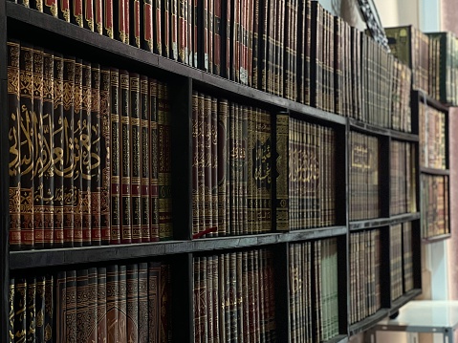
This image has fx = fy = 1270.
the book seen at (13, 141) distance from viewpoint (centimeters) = 161.2
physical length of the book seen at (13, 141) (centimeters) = 26.4
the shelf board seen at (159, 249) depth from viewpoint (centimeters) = 186.6
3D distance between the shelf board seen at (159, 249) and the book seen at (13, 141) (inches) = 13.4
